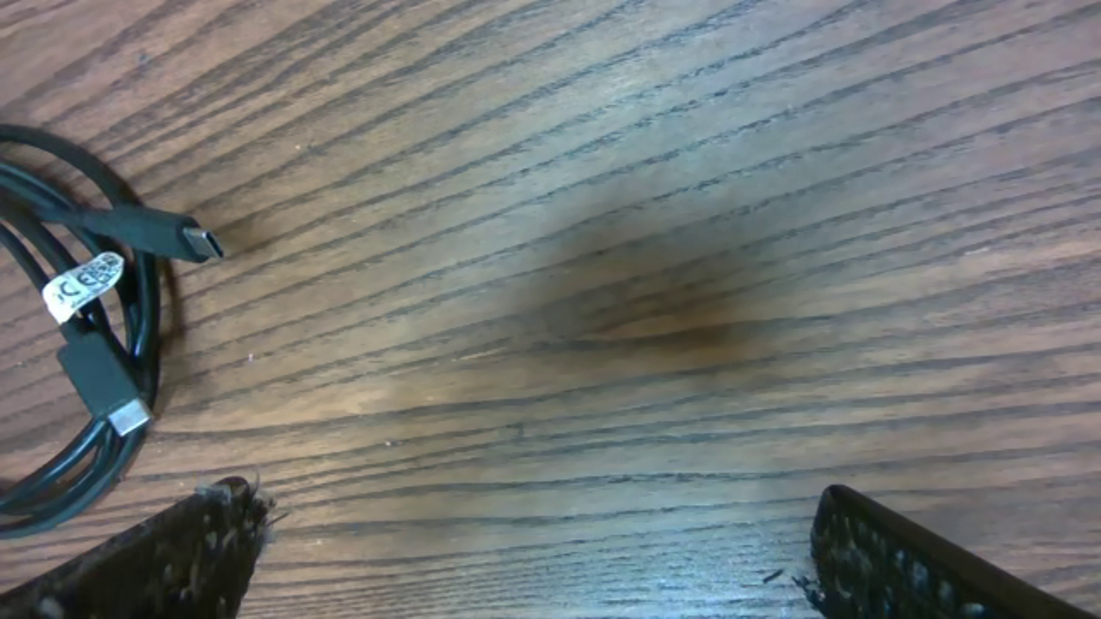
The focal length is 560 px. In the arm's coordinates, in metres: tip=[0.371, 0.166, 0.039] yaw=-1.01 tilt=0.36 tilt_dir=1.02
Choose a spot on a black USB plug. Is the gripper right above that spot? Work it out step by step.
Black USB plug: pixel (93, 363)
Going straight down, the gripper lands at: (575, 426)
Gap right in the picture ≈ -0.128 m
Gap up in the picture ≈ 0.013 m
Picture right, in the arm's axes = (cos(yaw), sin(yaw)) = (cos(-1.01), sin(-1.01)) = (0.532, -0.847)
Picture up, in the arm's axes = (-sin(yaw), cos(yaw)) = (0.847, 0.532)
Move = gap right × picture right + gap up × picture up = -0.128 × (0.532, -0.847) + 0.013 × (0.847, 0.532) = (-0.057, 0.115) m
Target = tip + move = (0.371, 0.166) + (-0.057, 0.115) = (0.314, 0.281) m
Length of the move = √((-0.057)² + 0.115²) = 0.128 m
Lined up (within 0.02 m)? 0.128 ≥ 0.02, so no
